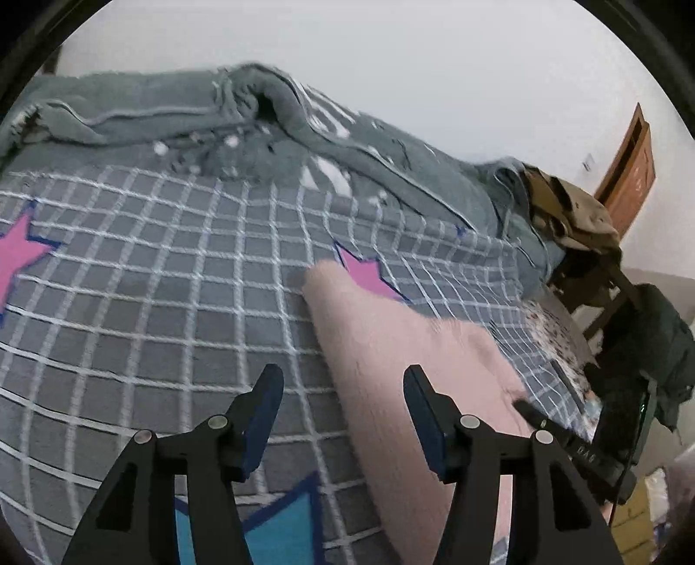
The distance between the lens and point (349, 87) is 58 cm.
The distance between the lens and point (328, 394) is 20 cm.
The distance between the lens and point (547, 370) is 38 cm.
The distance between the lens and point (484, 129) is 71 cm.
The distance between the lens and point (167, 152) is 28 cm.
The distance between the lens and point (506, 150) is 78 cm.
